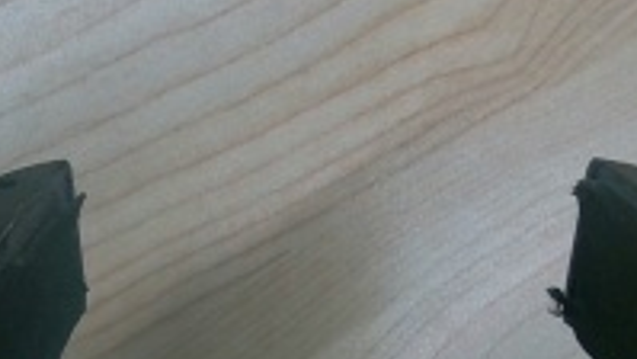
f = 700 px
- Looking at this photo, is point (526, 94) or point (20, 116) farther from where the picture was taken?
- Point (526, 94)
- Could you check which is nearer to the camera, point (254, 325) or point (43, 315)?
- Point (43, 315)
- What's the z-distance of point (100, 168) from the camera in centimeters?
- 12.8 centimeters
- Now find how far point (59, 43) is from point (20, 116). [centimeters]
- 1.6 centimeters
